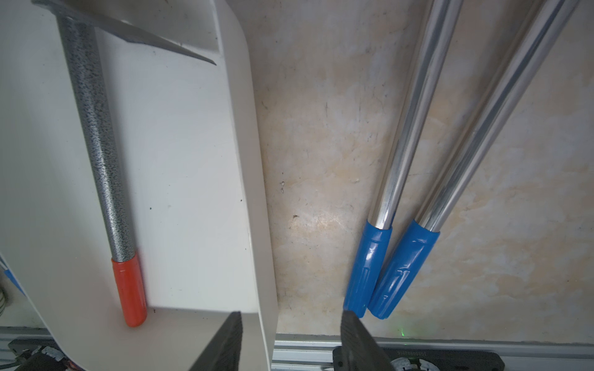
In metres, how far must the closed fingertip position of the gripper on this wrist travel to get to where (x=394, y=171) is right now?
0.14

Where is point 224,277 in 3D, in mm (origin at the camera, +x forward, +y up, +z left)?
(266, -99, 87)

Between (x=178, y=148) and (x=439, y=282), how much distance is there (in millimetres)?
311

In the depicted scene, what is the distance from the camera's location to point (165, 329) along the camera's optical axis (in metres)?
0.28

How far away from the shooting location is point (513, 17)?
0.15 metres

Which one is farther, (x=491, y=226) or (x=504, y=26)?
(x=491, y=226)

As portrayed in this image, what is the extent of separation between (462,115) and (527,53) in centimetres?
4.6

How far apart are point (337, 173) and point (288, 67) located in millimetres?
99

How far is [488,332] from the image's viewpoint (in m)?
0.24

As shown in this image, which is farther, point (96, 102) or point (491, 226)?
point (491, 226)

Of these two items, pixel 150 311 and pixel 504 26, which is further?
pixel 150 311

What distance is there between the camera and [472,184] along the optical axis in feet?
0.63

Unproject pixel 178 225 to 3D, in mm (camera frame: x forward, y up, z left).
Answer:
(245, -34, 135)

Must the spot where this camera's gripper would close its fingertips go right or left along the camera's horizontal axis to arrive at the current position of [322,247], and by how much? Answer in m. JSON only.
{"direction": "right", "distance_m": 0.032}

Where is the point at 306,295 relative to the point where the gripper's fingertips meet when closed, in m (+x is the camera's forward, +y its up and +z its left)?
(0.169, -0.069, -0.016)

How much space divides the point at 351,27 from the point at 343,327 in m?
0.19

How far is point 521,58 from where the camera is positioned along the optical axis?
0.14 metres

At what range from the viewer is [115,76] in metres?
0.20

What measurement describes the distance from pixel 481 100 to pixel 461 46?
0.04m

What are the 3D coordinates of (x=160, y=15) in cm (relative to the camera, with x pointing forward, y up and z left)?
(17.4, 14.0, 11.1)

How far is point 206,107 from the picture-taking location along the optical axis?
19.6 cm

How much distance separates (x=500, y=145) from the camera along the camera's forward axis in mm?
178

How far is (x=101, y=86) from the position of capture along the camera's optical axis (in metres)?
0.18

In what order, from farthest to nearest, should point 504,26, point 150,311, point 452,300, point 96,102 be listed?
point 150,311, point 452,300, point 96,102, point 504,26

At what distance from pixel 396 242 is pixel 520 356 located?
20.6cm

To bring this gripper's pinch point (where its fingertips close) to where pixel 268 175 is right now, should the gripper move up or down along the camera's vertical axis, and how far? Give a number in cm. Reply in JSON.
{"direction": "up", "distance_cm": 6.9}

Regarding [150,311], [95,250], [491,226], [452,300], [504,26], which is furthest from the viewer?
[150,311]
